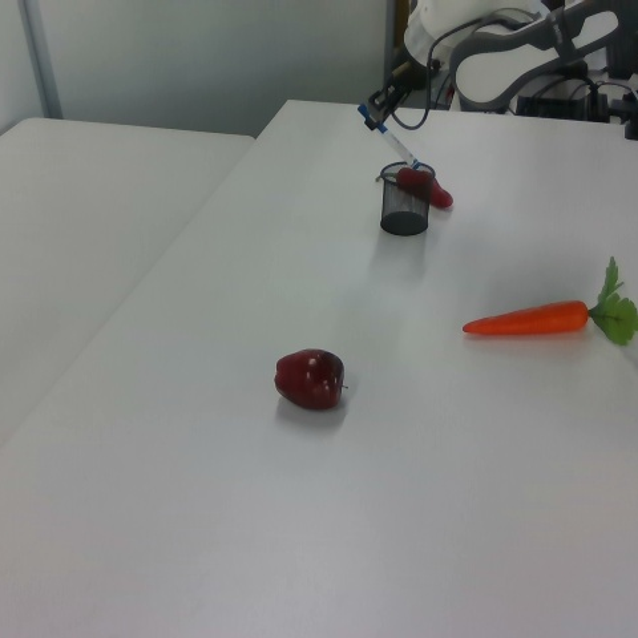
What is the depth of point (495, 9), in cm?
109.4
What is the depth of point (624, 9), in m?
0.930
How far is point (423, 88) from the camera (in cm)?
124.2
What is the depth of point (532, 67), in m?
1.017
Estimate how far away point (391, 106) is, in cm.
129.7
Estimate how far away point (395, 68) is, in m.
1.234
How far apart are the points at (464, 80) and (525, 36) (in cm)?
9.3
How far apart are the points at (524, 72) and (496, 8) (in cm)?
12.6
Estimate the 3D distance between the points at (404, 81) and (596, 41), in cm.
32.1
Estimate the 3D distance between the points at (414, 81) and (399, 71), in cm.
2.7
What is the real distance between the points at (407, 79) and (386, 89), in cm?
4.2
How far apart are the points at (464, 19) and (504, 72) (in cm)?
12.3
